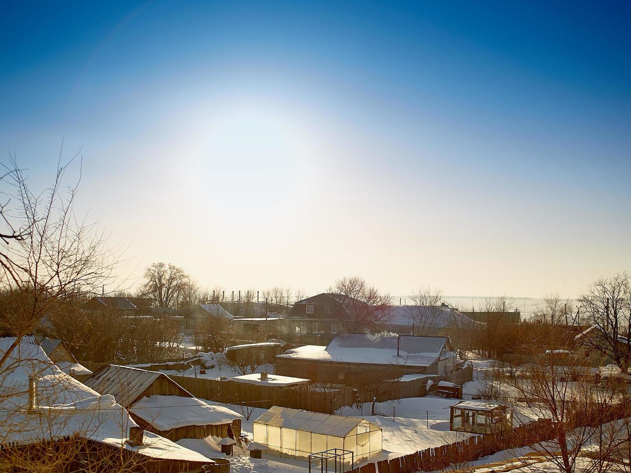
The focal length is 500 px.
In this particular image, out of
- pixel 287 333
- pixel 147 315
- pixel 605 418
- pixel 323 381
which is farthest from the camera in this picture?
pixel 287 333

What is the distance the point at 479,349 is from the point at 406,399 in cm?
3357

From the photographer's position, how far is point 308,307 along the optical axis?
7336cm

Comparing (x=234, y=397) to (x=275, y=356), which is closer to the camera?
(x=234, y=397)

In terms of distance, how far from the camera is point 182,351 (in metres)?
57.2

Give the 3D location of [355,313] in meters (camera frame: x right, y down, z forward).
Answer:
(5.90, 11.48, 73.84)

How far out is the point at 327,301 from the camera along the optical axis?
72.8 metres

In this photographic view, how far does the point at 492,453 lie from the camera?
25.9 m

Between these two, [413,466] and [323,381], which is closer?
[413,466]

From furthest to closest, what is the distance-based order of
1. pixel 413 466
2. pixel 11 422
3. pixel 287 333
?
pixel 287 333, pixel 413 466, pixel 11 422

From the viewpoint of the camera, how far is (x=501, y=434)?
26.7 meters

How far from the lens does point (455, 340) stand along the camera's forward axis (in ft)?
246

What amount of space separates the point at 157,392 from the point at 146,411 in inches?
72.8

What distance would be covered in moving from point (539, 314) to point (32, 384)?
24903mm

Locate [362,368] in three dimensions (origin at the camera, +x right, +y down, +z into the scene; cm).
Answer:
(402, 1141, 4299)

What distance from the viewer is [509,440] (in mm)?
25700

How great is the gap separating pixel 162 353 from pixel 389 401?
1009 inches

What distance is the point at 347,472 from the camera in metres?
19.3

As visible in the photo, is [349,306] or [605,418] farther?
[349,306]

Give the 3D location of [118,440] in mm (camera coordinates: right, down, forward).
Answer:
(-5615, 5833, 14153)

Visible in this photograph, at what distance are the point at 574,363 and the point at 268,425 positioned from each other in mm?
15219

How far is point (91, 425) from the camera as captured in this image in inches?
556

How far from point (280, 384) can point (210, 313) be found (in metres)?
42.3
